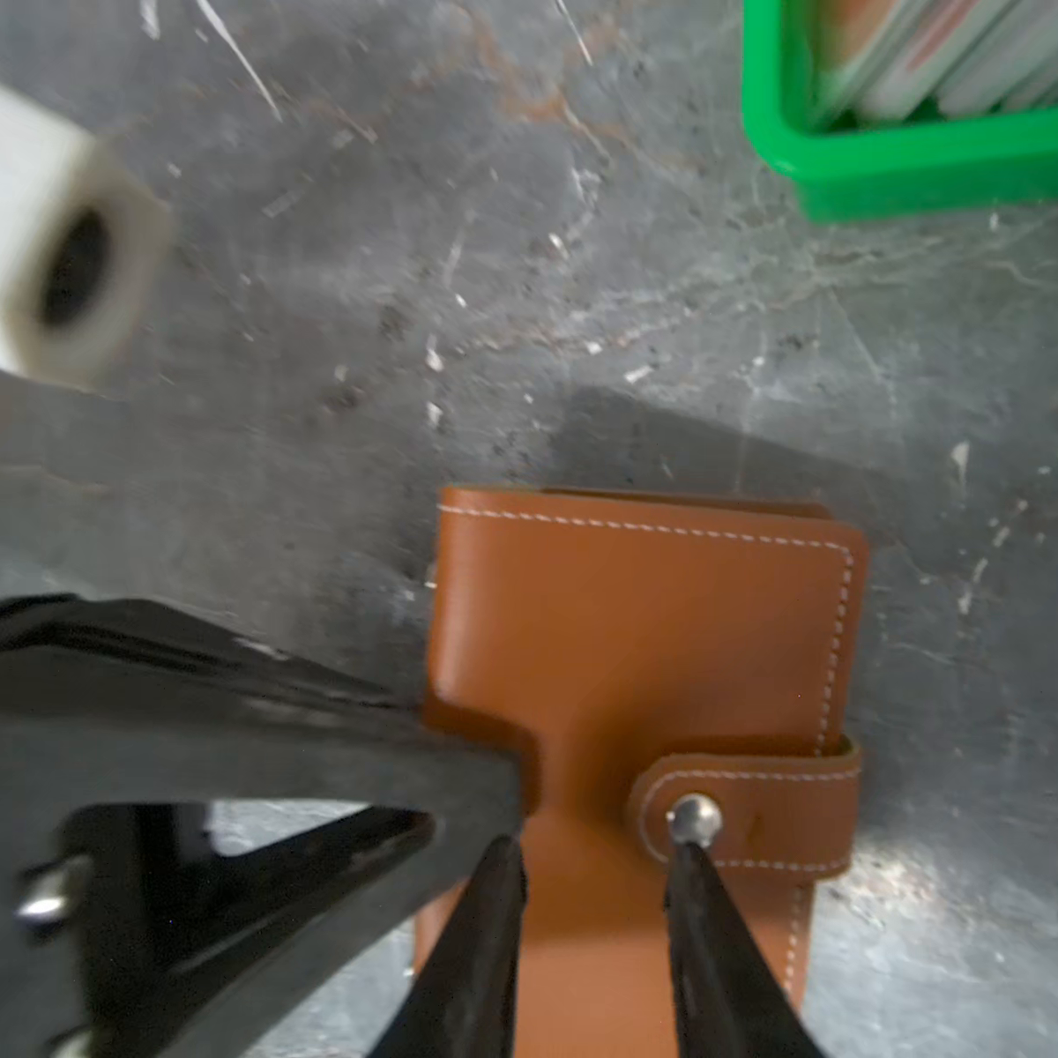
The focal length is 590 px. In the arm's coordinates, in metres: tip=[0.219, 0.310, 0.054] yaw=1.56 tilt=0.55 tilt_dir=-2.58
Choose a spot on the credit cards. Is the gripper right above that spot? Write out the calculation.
Credit cards: pixel (978, 55)
Spot straight below the gripper: (607, 839)
Gap right in the picture ≈ 0.059 m
Gap up in the picture ≈ 0.121 m
Picture right, in the arm's axes = (cos(yaw), sin(yaw)) = (cos(1.56), sin(1.56)) = (0.011, 1.000)
Picture up, in the arm's axes = (-sin(yaw), cos(yaw)) = (-1.000, 0.011)
Move = gap right · picture right + gap up · picture up = 0.059 · (0.011, 1.000) + 0.121 · (-1.000, 0.011) = (-0.120, 0.060) m
New position = tip + move = (0.219, 0.310) + (-0.120, 0.060) = (0.099, 0.370) m
Distance to move = √((-0.120)² + 0.060²) = 0.134 m
Lined up (within 0.02 m)? 0.134 ≥ 0.02, so no
